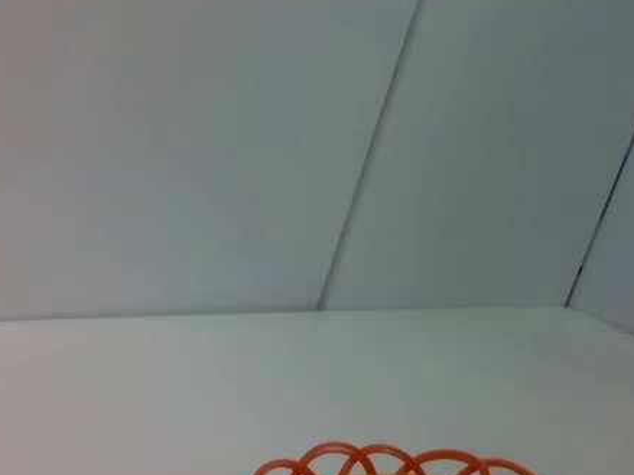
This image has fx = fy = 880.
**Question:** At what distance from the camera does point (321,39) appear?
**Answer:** 0.577 meters

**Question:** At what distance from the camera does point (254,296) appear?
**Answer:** 0.633 meters

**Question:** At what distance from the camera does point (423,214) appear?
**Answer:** 0.732 meters

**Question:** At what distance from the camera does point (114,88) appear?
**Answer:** 0.491 meters

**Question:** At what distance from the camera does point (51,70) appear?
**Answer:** 0.462 meters

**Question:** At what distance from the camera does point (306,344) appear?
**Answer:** 0.606 meters

